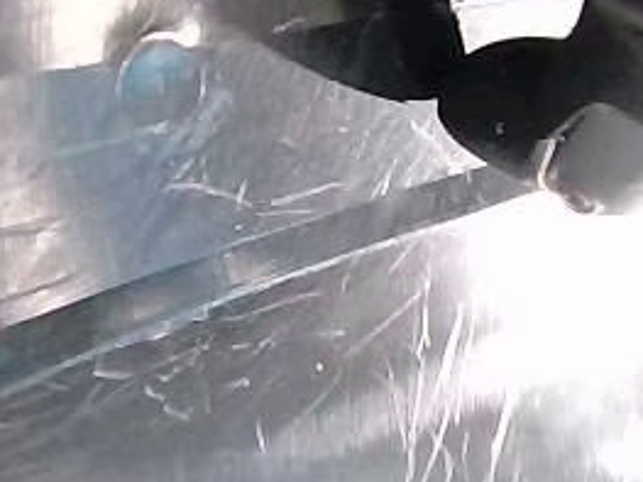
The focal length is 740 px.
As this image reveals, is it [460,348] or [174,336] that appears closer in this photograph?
[174,336]

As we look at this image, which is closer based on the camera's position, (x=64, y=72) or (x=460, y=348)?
(x=64, y=72)

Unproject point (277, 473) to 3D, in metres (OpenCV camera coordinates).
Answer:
(-0.007, 0.038, 0.125)

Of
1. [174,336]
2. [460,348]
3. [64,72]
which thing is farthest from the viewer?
[460,348]

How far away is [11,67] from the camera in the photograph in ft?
0.26

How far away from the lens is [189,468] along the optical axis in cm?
11.7

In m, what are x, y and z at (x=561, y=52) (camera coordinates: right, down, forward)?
(0.027, -0.021, 0.080)

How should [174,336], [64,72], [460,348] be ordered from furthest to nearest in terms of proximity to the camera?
[460,348]
[174,336]
[64,72]

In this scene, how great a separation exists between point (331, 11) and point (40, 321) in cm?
5.5

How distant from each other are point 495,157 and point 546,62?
0.01 m

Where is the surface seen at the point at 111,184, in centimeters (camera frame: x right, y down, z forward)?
(-2.7, -0.7, 9.3)

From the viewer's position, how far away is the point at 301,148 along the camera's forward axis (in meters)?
0.10

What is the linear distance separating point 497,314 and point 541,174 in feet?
0.17

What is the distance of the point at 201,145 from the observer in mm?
96

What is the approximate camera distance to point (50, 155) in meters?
0.09

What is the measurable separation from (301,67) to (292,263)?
0.097 ft

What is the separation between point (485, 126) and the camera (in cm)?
9.4

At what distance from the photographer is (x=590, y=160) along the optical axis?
8.2 centimetres

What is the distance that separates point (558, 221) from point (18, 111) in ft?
0.31

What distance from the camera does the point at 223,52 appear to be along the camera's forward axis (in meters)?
0.09

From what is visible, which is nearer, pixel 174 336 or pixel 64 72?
pixel 64 72

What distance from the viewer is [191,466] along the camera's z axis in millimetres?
117
